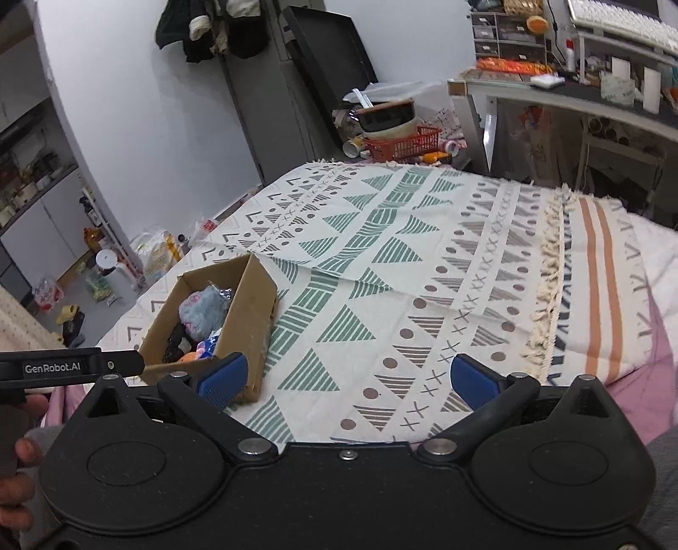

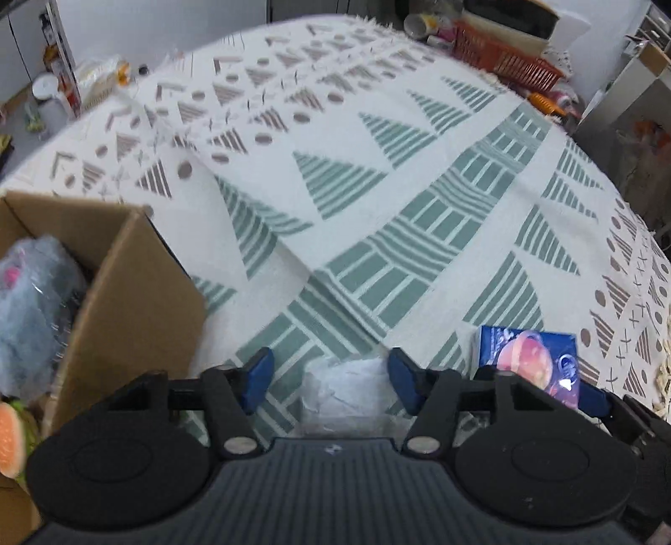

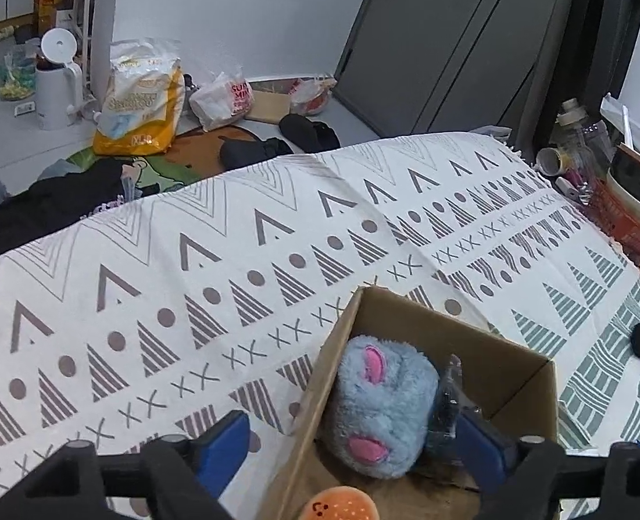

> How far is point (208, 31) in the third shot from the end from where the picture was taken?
Close to 1009 mm.
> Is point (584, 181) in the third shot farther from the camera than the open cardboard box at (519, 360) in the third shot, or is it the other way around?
I think point (584, 181) in the third shot.
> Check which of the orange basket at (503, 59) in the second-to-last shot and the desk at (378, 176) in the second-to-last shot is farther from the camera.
The more distant is the orange basket.
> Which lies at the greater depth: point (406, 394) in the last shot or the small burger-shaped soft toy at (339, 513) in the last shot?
point (406, 394) in the last shot
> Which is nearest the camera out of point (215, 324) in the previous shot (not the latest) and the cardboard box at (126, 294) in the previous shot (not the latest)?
The cardboard box at (126, 294) in the previous shot (not the latest) is closer to the camera.
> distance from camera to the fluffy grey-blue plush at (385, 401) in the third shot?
It's about 254 mm away.
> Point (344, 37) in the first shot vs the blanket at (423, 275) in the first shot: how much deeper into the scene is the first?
453 mm farther.
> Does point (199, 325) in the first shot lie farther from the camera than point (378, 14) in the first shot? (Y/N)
N
